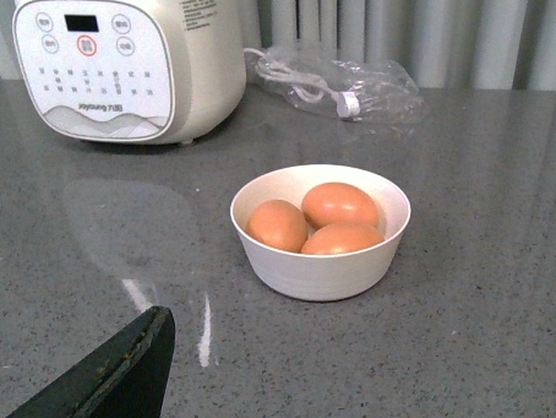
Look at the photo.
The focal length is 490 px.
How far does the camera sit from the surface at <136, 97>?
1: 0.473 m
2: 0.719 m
1
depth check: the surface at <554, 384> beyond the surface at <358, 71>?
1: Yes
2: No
2
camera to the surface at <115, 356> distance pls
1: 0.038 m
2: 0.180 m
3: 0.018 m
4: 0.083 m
4
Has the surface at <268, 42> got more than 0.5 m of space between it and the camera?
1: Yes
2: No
1
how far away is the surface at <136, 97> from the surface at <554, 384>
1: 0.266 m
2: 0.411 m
2
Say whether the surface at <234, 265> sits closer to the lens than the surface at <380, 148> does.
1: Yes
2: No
1
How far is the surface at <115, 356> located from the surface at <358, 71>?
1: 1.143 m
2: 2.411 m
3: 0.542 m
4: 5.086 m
3
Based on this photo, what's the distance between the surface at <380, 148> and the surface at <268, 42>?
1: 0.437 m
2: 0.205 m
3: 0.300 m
3
